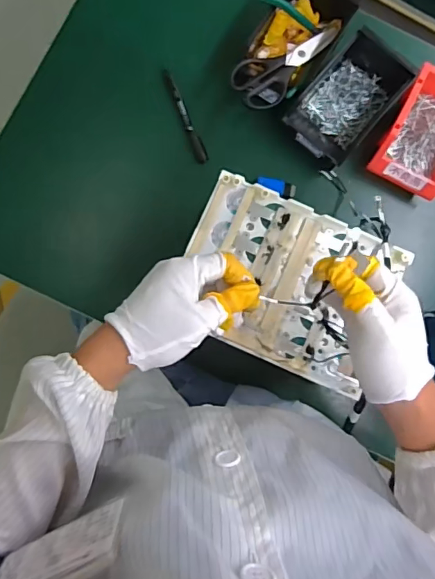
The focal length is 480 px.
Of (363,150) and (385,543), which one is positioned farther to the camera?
(363,150)

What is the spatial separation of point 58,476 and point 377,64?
0.701 metres

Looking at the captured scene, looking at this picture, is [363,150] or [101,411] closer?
[101,411]

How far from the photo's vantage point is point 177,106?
700mm

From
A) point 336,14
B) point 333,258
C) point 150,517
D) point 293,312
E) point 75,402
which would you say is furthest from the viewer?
point 336,14

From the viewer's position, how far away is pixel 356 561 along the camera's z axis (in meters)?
0.310

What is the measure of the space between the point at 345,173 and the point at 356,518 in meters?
0.518

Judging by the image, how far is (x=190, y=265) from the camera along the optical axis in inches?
15.25

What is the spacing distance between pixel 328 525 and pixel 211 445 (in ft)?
0.357

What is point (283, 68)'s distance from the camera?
2.210 ft

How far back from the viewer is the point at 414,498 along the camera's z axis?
15.68 inches

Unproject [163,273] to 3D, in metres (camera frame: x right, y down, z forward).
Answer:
(-0.043, -0.013, 0.384)

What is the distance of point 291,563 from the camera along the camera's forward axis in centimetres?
29.6

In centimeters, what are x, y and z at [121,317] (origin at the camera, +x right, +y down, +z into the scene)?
(-7.6, 2.2, 38.1)

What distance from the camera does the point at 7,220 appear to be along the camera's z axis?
703 mm

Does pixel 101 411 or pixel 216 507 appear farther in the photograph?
pixel 101 411

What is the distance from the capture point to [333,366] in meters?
0.540

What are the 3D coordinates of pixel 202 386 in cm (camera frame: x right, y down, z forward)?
(-1.9, 12.3, 61.6)

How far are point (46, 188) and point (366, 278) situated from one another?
1.727 ft

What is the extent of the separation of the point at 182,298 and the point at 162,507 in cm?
14.8

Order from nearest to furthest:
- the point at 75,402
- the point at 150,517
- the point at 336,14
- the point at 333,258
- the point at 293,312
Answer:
the point at 150,517 → the point at 75,402 → the point at 333,258 → the point at 293,312 → the point at 336,14

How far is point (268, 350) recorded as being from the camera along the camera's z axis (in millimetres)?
531
